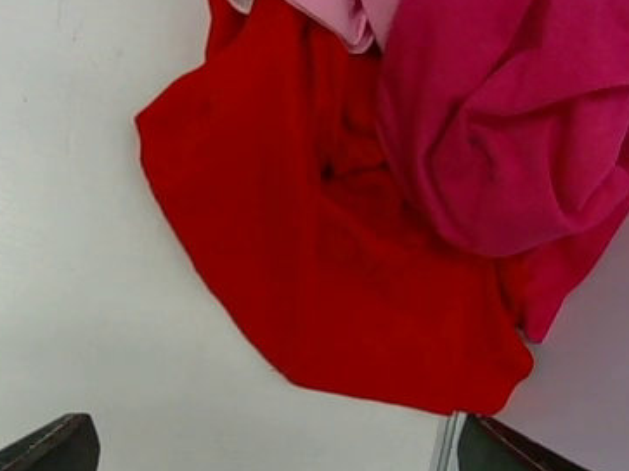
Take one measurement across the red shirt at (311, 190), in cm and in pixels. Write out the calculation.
Real size ~ 12.2 cm
Edges: (199, 274), (378, 142)
Size in pixels = sqrt((378 - 199)**2 + (274 - 142)**2) = 222 px
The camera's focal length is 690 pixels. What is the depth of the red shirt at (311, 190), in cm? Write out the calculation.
Distance = focal length * real size / size in pixels = 690 * 12.2 / 222 = 37.9 cm
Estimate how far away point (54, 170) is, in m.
0.346
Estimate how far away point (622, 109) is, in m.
0.302
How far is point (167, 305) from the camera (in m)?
0.374
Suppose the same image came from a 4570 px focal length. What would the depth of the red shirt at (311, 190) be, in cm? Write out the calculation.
Distance = focal length * real size / size in pixels = 4570 * 12.2 / 222 = 251.1 cm
